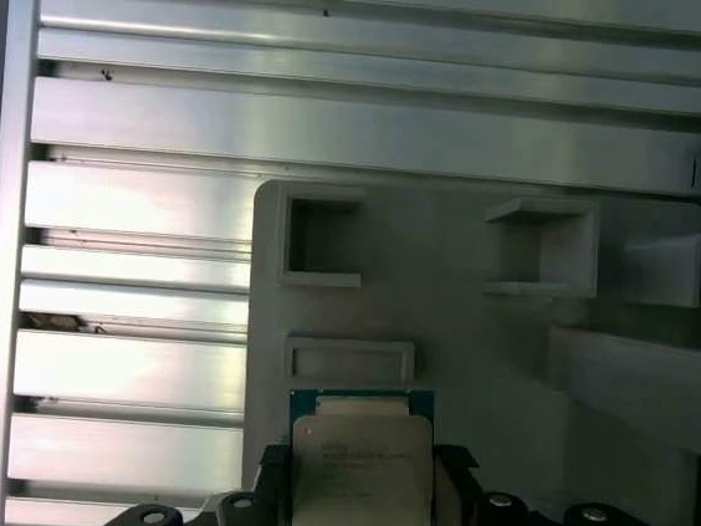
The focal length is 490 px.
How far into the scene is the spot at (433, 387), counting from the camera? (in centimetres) 22.7
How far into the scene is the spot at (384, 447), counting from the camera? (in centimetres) 14.6
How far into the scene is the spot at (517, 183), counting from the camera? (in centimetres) 23.8
